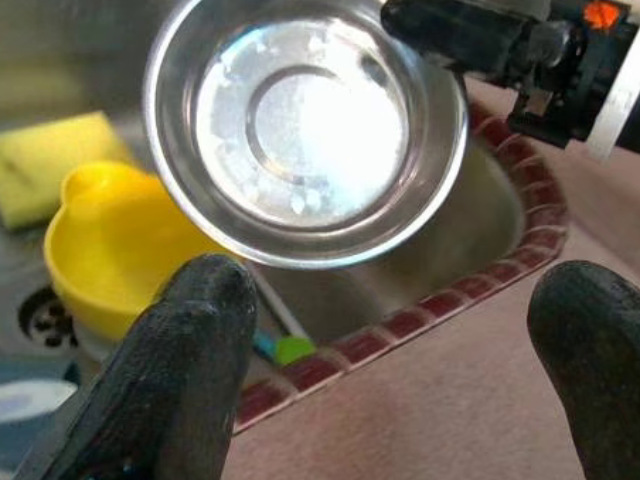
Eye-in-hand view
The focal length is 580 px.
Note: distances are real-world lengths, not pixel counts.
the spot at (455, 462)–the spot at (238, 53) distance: 185 millimeters.
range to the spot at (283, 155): 260 millimeters.
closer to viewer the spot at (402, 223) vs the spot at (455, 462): The spot at (455, 462).
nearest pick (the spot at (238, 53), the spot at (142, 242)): The spot at (238, 53).
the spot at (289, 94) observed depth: 257 millimeters.
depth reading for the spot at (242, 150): 259 millimeters.
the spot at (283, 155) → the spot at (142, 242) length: 119 millimeters.
